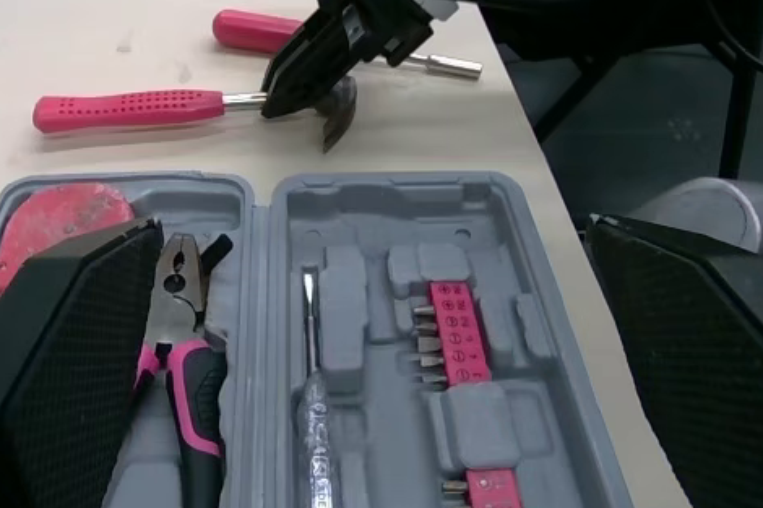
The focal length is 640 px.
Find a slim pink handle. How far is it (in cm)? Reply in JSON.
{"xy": [164, 107], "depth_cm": 34.5}
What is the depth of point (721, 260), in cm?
7.4
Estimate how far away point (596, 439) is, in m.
0.217
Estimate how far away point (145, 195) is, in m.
0.295
